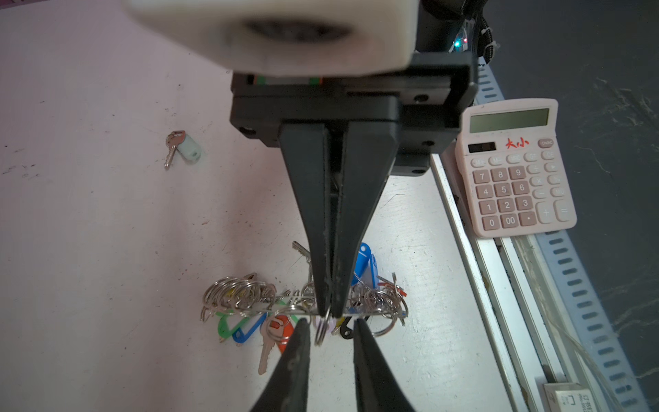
| the loose key at <181, 148> lateral position vs fingertips (cm; positive means left) | 20.0 |
| approach-axis distance from the jaw tips to the loose key at <181, 148> (cm) | 24.4 |
